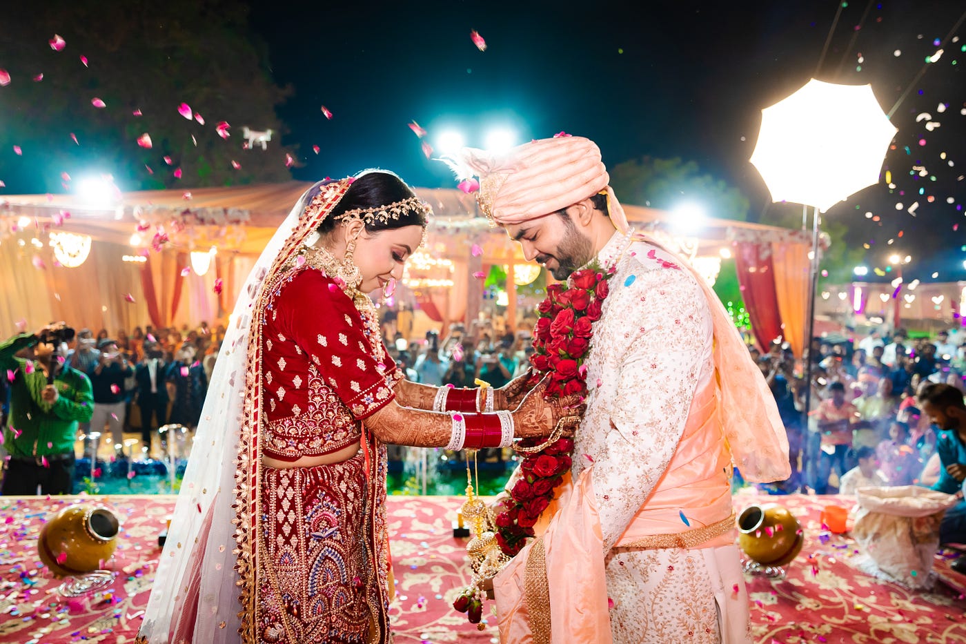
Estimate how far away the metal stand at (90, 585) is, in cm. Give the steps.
Edge pixels: (57, 590), (115, 576)
True size ≈ 37.0 cm
Size in pixels = √((115 - 57)² + (590 - 576)²) = 60 px
Focal length ≈ 600 px
Distance = focal length · true size / size in pixels = 600 · 37.0 / 60 = 370.0 cm
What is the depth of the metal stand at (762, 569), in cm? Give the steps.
Edge pixels: (742, 566), (786, 572)
True size ≈ 30.1 cm
Size in pixels = √((786 - 742)² + (572 - 566)²) = 44 px
Distance = focal length · true size / size in pixels = 600 · 30.1 / 44 = 410.5 cm
